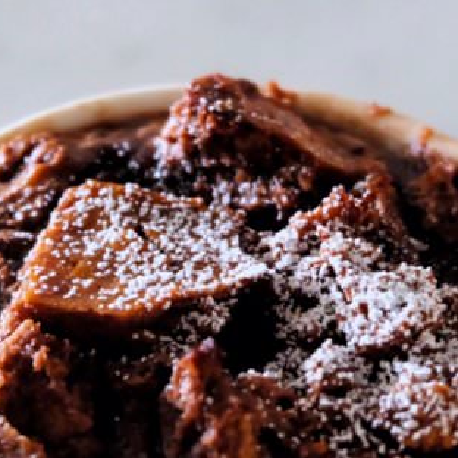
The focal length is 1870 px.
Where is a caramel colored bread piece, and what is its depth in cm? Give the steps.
Position in the image: (129, 257)
Endpoints: (24, 269), (238, 242)
Size in pixels = sqrt((238 - 24)^2 + (269 - 242)^2) = 216 px
Real size ≈ 2.9 cm
Distance = focal length * real size / size in pixels = 1870 * 2.9 / 216 = 25.1 cm
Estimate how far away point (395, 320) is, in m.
0.24
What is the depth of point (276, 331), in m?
0.25
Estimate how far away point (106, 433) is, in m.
0.24
